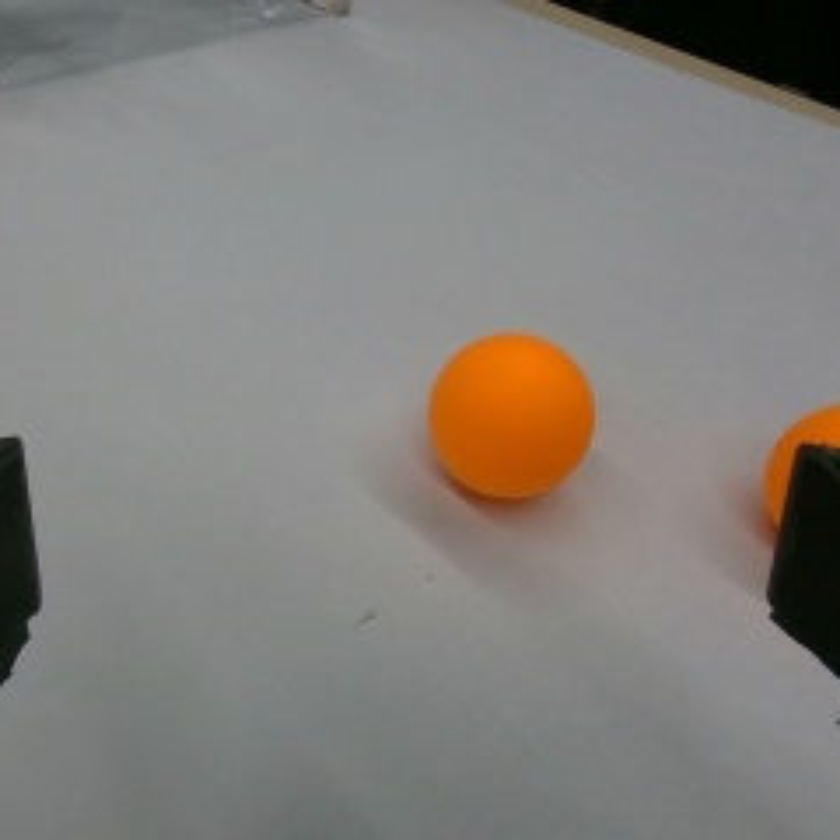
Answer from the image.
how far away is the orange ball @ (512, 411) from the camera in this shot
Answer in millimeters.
Looks like 171 millimeters.
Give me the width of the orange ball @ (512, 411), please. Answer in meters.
roughly 0.037 meters
